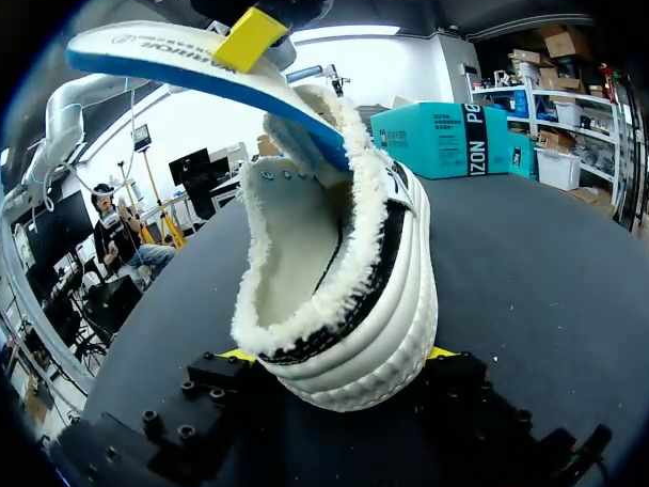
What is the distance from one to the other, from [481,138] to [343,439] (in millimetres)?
490

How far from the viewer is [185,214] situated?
3.28 meters

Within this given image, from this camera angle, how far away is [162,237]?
263.9cm

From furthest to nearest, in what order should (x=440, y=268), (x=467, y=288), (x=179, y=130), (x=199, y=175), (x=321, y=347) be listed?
(x=179, y=130) > (x=199, y=175) > (x=440, y=268) > (x=467, y=288) > (x=321, y=347)

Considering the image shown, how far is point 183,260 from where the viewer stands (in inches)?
10.86

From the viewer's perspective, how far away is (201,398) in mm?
51

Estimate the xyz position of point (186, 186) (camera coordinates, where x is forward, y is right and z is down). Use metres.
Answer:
(2.471, -1.806, -0.766)

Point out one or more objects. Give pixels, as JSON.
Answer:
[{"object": "sole", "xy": [279, 98]}]

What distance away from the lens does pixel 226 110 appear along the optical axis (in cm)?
280.1

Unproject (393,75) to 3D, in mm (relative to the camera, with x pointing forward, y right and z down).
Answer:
(2547, 982, -2533)

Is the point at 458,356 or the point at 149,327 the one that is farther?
the point at 149,327

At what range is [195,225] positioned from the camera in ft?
10.97

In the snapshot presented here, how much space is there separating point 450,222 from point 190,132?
392.5cm

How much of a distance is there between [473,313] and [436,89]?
385.1cm

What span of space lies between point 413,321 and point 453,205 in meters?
0.24

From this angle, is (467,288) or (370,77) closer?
(467,288)

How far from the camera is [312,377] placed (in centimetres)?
5.5

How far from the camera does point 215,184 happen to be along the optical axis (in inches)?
102.08
